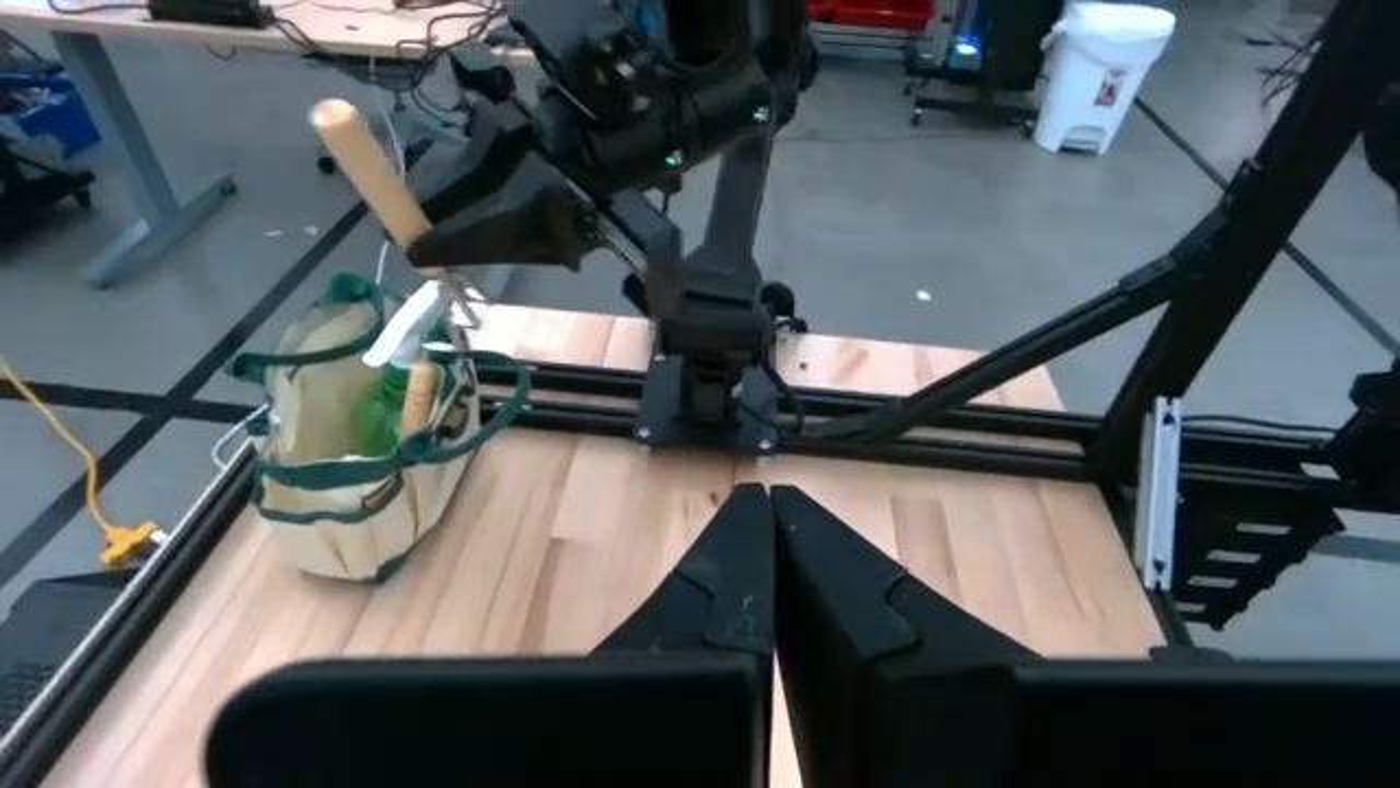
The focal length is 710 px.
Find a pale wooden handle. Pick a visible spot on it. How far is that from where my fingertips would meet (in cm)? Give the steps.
Where the fingertips would meet: pixel (771, 524), depth ≈ 11.0 cm
Pale wooden handle: pixel (337, 121), depth ≈ 26.3 cm
Ahead = object depth - fingertip depth = 26.3 - 11.0 = 15.3 cm
Right of the fingertips ≈ -14.8 cm
Down from the fingertips ≈ -12.3 cm
Total distance = sqrt(ahead^2 + right^2 + down^2) = sqrt(15.3^2 + (-14.8)^2 + (-12.3)^2) = 24.6 cm
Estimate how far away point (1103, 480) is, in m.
0.636
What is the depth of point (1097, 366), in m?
2.085
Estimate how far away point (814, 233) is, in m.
2.708
